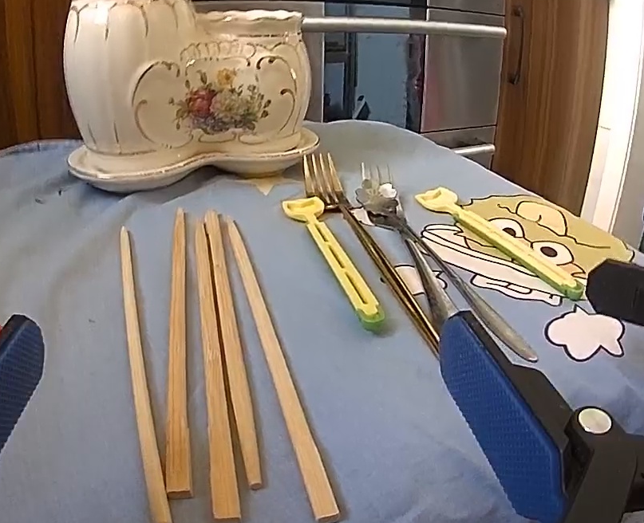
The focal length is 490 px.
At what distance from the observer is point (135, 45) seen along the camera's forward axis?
251mm

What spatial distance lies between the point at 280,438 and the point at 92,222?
18.7cm

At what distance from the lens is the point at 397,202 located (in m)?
0.312

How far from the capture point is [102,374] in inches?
6.44

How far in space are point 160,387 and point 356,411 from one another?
0.068 meters

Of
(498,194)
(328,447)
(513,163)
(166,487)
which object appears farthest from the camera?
(513,163)

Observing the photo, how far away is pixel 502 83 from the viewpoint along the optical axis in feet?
2.803

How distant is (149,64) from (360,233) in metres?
0.158

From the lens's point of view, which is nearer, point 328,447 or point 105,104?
point 328,447

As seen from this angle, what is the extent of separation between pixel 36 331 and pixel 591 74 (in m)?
1.256

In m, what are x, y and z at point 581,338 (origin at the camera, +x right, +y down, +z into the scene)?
(0.117, 0.038, 0.197)

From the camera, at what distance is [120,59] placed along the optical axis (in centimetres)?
25.1

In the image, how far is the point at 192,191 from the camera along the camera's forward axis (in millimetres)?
318

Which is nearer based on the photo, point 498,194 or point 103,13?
point 103,13

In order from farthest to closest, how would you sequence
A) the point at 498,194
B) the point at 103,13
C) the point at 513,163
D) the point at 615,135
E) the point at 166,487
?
the point at 615,135
the point at 513,163
the point at 498,194
the point at 103,13
the point at 166,487

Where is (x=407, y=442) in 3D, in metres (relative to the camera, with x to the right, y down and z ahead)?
(0.029, 0.058, 0.149)

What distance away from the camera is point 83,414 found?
0.145 meters

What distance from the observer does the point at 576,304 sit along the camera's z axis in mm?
222

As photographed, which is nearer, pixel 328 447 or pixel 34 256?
pixel 328 447

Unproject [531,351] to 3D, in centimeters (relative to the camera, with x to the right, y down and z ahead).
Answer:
(8.8, 4.0, 19.1)

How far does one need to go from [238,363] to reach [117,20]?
0.209 m

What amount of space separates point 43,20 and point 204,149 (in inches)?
12.88

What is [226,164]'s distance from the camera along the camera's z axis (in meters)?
0.340
